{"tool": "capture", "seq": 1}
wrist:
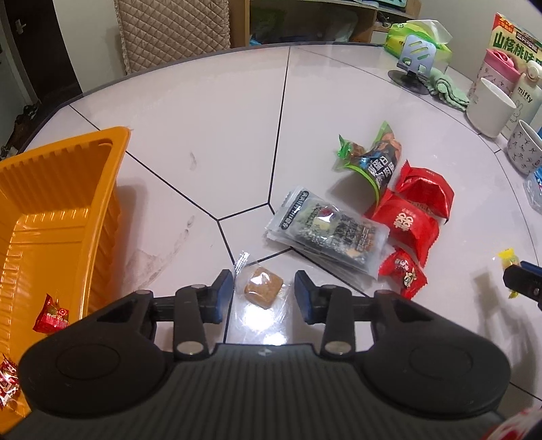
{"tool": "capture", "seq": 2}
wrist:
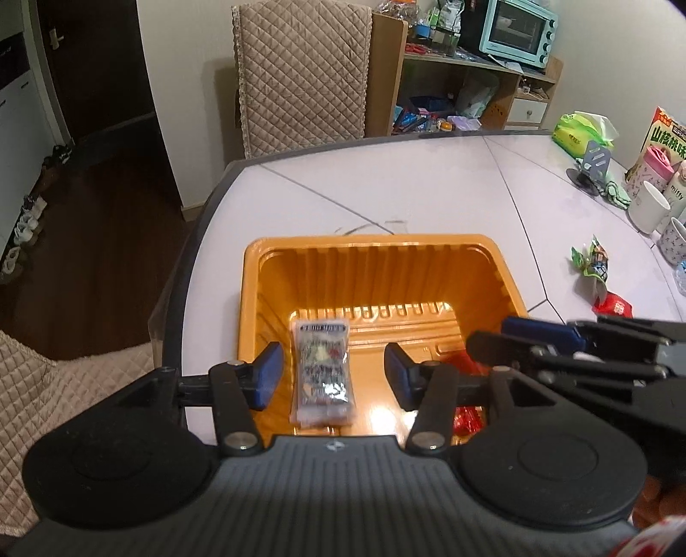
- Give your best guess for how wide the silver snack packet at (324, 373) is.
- Approx. 41 mm.
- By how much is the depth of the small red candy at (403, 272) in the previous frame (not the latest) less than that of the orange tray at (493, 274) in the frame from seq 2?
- 91 mm.
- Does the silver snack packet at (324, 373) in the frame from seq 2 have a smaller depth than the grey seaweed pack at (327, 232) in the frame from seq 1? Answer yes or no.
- No.
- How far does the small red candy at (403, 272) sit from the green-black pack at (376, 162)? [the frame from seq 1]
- Approx. 98 mm.
